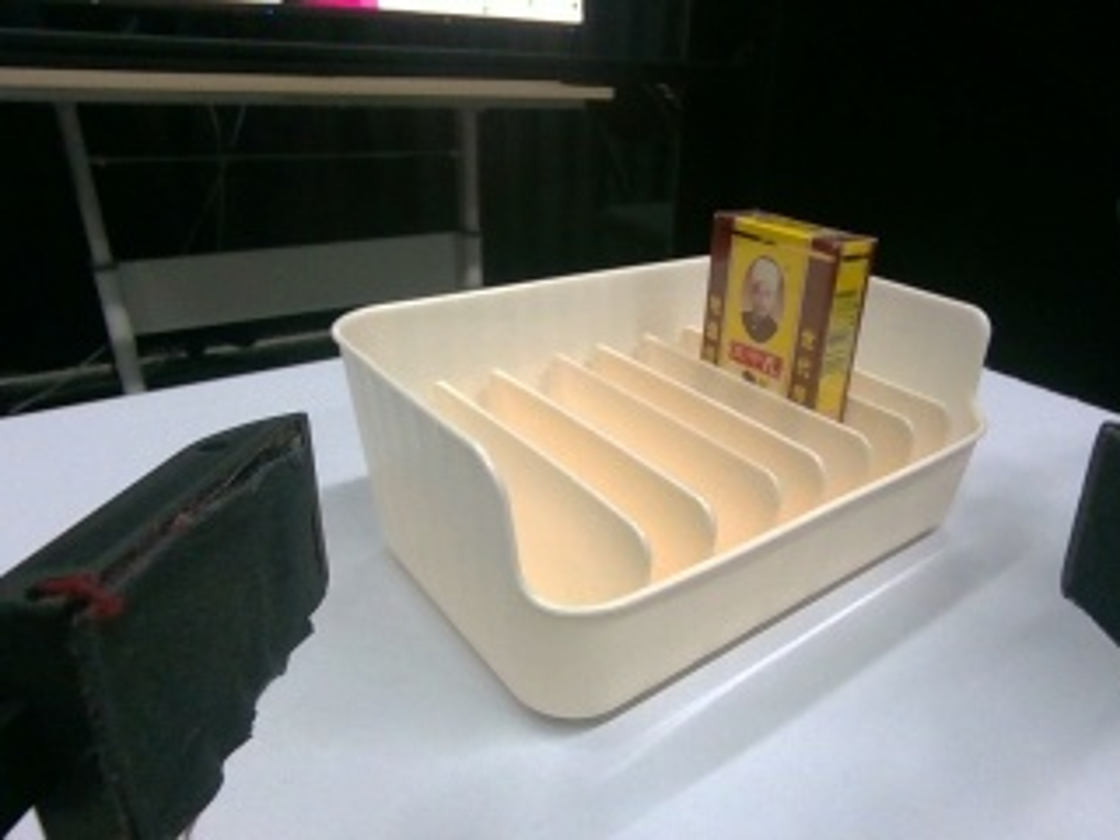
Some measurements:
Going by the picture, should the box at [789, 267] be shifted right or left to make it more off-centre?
right

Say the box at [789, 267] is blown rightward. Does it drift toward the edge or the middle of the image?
the edge

